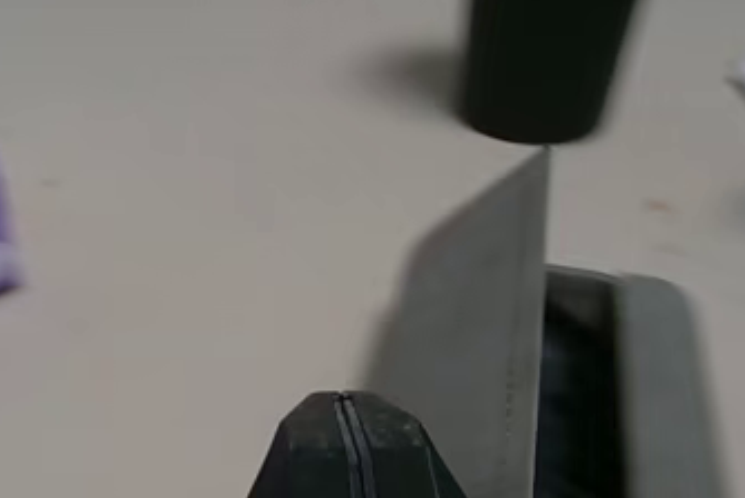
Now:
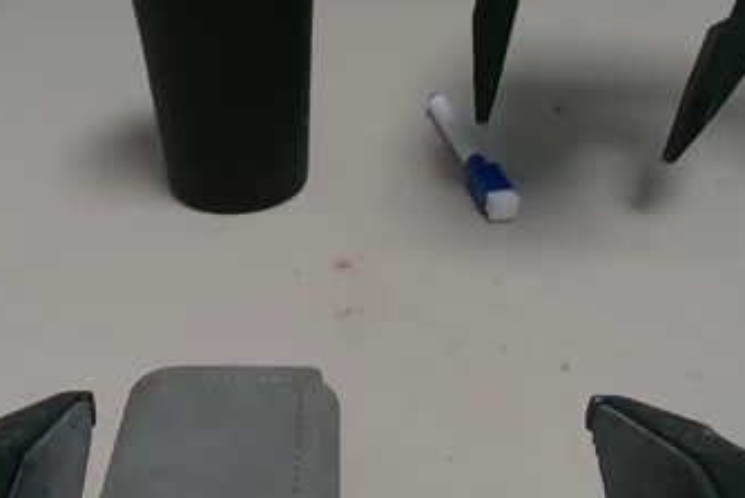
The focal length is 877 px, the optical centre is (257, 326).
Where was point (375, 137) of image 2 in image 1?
[677, 96]
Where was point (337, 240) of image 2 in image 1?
[649, 183]
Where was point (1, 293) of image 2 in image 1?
[288, 179]
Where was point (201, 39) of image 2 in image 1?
out of view
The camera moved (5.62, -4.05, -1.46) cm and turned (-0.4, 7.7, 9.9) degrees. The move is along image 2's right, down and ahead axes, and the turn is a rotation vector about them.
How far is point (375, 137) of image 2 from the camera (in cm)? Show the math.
Same point in image 1: (677, 96)
Lens distortion: small
With the camera's turn undone = (677, 96) rotated by (0.4, -7.7, -9.9) degrees = (498, 45)
Disparity in x = 498 - 375 = 123 px
Pixels from centre = 498 - 257 = 241 px
Depth = (focal length · move right - pixels from centre · move ahead) / disparity = (877 · 5.62 - 241 · (-1.46)) / 123 = (4928.74 - (-351.86)) / 123 = 5280.6 / 123 = 42.9 cm
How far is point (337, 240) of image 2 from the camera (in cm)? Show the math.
Same point in image 1: (649, 183)
Lens distortion: small
With the camera's turn undone = (649, 183) rotated by (0.4, -7.7, -9.9) degrees = (487, 131)
Disparity in x = 487 - 337 = 150 px
Pixels from centre = 487 - 257 = 230 px
Depth = (focal length · move right - pixels from centre · move ahead) / disparity = (877 · 5.62 - 230 · (-1.46)) / 150 = (4928.74 - (-335.8)) / 150 = 5264.54 / 150 = 35.1 cm
